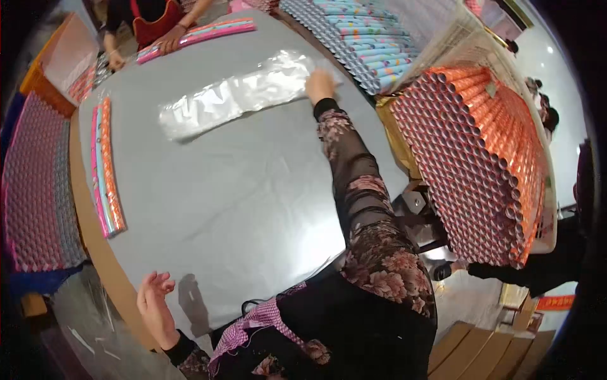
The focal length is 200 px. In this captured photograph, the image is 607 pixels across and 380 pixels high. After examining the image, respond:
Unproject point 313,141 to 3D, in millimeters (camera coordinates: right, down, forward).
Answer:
(49, -122, 492)

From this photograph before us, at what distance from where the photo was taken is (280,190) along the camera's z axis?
456 mm

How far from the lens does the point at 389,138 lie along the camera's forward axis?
512 mm

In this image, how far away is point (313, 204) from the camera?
472mm

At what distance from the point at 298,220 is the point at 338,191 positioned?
161 millimetres

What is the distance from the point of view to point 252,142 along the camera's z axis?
1.496ft

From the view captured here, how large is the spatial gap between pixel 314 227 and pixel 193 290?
1.094 feet

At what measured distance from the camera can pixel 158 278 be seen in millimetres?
280

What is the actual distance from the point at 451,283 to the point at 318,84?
1493 mm

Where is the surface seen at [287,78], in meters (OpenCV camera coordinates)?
(-0.022, -0.310, 0.488)

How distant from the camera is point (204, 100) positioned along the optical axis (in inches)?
17.37

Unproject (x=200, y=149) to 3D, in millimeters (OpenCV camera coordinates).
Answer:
(-228, -94, 424)

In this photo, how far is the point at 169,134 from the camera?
1.284 feet

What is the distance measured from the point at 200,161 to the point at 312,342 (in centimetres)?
42.5

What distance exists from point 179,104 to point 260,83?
9.22 inches

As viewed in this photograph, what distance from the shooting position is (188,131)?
418 mm

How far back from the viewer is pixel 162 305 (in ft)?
0.885
